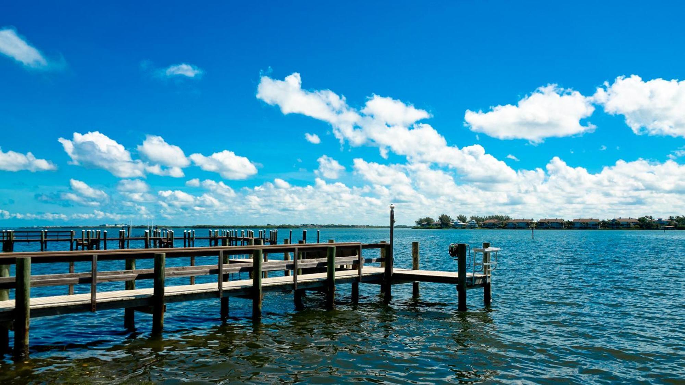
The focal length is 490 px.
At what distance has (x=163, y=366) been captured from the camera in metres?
11.0

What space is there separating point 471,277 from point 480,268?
423 cm

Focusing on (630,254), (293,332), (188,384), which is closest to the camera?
(188,384)

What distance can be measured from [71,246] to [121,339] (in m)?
33.0

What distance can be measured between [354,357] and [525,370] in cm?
401

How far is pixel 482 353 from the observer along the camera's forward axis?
497 inches

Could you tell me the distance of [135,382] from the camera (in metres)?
10.0

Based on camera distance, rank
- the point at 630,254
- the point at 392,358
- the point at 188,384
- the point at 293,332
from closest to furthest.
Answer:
1. the point at 188,384
2. the point at 392,358
3. the point at 293,332
4. the point at 630,254

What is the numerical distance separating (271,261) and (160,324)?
4.34m

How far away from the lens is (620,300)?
21234mm

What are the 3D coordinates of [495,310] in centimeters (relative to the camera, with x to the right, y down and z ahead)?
(573, 443, 1841)

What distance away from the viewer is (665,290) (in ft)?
80.2

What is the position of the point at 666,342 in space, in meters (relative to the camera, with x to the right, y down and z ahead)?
(9.16, 4.23, 13.91)

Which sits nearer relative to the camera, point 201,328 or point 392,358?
point 392,358

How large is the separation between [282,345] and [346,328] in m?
2.66

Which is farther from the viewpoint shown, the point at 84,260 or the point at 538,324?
the point at 538,324

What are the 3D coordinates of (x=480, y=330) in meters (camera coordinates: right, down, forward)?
(4.23, 4.25, 15.14)

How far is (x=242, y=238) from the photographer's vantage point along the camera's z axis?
45406 millimetres

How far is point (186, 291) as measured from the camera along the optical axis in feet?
44.4

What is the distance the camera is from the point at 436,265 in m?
38.7

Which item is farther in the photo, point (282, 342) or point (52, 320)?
point (52, 320)

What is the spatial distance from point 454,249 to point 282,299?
7.34 meters

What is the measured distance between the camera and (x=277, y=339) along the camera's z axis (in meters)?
13.7
